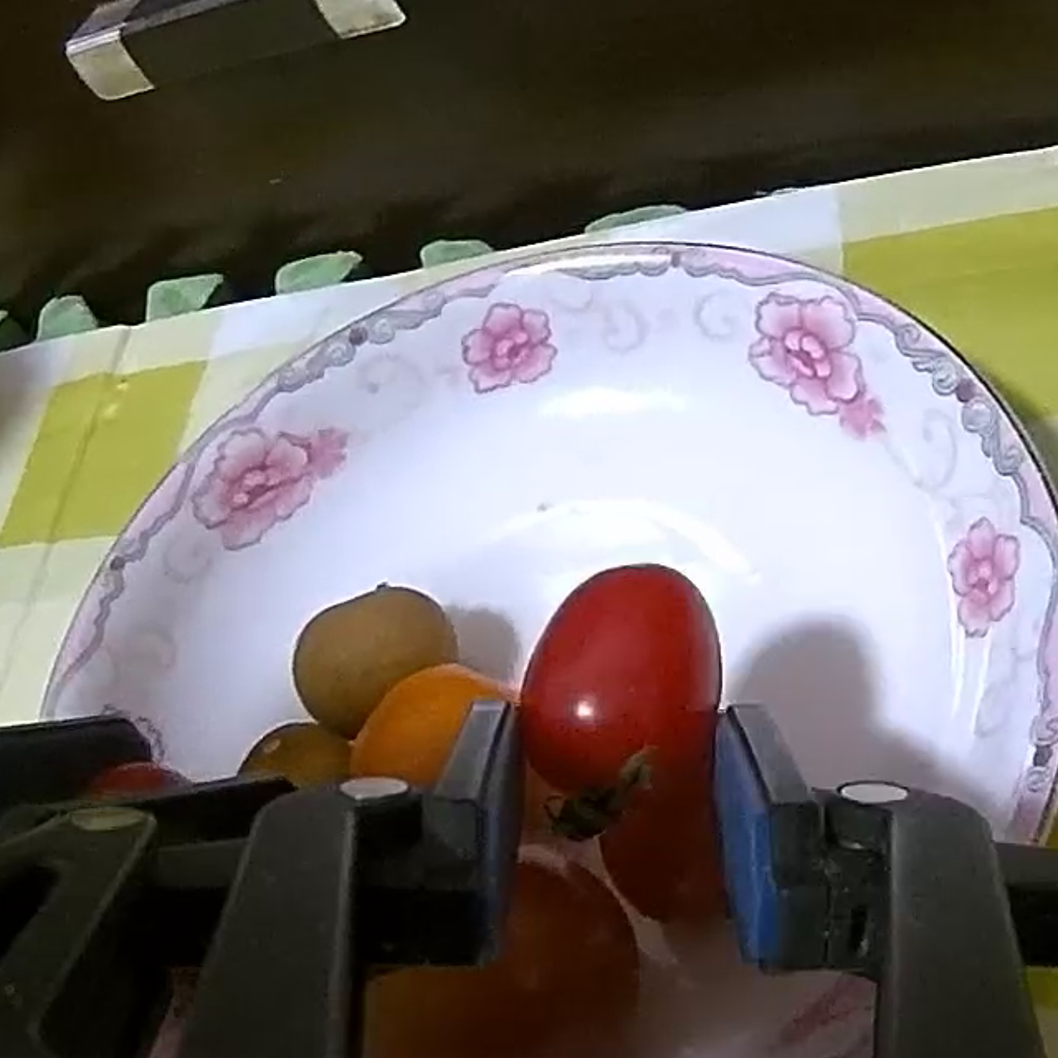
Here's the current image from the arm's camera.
### If the image were rotated by four quarter turns, would the plate at (x=744, y=422) sit on the left or right?
Right

### Suppose the photo fades out column by column, beginning on the right. Is the plate at (x=744, y=422) gone before the middle of the picture?
Yes

